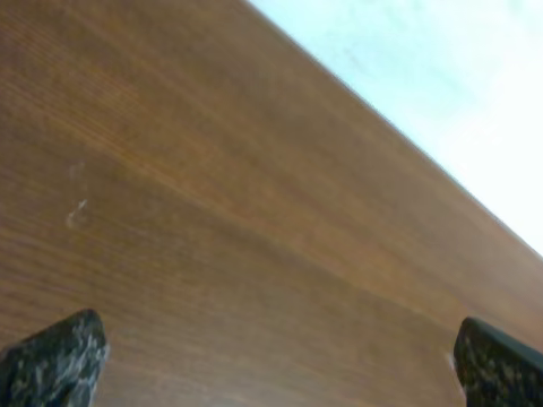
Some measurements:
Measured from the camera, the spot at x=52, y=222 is 19.3 cm away.
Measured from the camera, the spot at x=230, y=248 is 24.4 cm away.
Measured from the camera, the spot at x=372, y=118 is 33.1 cm away.
